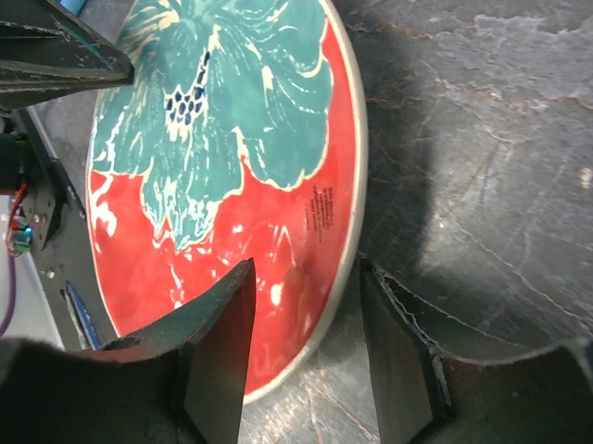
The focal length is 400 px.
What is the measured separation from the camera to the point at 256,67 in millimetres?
177

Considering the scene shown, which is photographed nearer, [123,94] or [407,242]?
[407,242]

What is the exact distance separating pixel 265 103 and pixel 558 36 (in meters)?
0.108

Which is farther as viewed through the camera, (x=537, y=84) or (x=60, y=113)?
(x=60, y=113)

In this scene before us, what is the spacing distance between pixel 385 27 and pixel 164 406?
0.469 feet

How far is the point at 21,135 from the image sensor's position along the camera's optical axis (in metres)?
0.414

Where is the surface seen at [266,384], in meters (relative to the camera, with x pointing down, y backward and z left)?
(0.062, -0.153, 0.011)

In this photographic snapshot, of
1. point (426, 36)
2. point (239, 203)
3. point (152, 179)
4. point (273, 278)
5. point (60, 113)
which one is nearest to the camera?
point (426, 36)

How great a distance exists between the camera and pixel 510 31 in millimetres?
118

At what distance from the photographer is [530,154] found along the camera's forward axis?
11.5cm

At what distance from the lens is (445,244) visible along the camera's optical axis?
0.132m

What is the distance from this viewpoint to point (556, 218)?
0.110 metres

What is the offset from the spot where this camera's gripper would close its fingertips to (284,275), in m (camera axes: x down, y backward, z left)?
(0.004, -0.013, 0.009)

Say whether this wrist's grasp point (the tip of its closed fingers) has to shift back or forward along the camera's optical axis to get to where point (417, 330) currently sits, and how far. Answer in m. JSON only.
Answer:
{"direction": "back", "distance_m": 0.067}

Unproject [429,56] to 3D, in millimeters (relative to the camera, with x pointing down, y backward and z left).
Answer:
(-57, -136, -46)

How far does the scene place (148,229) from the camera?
242 mm

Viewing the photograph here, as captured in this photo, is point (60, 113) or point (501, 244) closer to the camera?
point (501, 244)

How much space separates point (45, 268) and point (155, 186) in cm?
22.9

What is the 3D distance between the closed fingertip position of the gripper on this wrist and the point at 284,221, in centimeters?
2.5

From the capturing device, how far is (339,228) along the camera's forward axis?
0.132 meters

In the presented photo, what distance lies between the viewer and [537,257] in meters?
0.113

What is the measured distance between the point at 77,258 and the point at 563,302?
35.3 cm

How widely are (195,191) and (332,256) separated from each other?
106mm

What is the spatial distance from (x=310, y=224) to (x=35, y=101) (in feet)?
0.601

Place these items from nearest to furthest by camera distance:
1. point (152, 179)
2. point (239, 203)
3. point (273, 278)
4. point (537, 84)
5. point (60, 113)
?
point (537, 84)
point (273, 278)
point (239, 203)
point (152, 179)
point (60, 113)

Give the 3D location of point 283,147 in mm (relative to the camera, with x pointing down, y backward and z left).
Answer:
(-31, -166, 5)

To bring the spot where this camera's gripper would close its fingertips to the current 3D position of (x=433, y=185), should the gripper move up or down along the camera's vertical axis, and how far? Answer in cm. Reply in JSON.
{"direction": "up", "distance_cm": 3.0}
